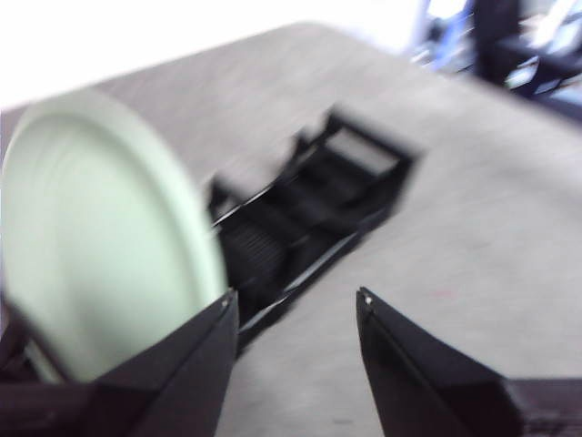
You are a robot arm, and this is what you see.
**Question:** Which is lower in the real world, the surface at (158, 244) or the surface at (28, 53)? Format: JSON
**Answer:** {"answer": "surface at (28, 53)"}

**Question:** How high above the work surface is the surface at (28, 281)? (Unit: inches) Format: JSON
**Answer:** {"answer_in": 2.2}

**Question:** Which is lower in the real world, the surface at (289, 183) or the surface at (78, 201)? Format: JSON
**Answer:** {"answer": "surface at (289, 183)"}

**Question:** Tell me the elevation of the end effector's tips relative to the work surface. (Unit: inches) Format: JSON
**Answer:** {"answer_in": 7.7}

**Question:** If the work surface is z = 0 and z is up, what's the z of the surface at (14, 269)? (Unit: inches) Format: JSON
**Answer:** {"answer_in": 2.4}

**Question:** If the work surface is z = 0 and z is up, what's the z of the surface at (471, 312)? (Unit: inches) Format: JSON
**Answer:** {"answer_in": 0.0}

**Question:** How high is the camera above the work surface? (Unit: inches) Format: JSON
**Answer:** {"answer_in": 12.1}

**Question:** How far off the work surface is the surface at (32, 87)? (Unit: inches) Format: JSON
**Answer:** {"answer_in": 0.7}

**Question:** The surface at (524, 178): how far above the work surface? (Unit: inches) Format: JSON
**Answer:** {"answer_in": 0.0}

